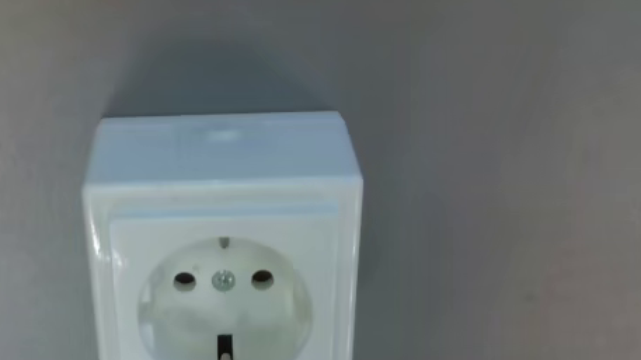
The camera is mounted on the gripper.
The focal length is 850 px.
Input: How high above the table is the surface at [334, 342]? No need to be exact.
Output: 5 centimetres.
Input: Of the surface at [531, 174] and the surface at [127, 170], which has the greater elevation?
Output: The surface at [127, 170].
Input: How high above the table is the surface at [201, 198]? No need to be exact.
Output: 5 centimetres.
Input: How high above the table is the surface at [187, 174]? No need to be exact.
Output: 4 centimetres.
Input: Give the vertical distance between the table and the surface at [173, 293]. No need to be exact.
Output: 4 centimetres.
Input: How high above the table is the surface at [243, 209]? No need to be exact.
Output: 5 centimetres.
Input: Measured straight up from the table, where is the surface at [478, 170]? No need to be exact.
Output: 0 centimetres.
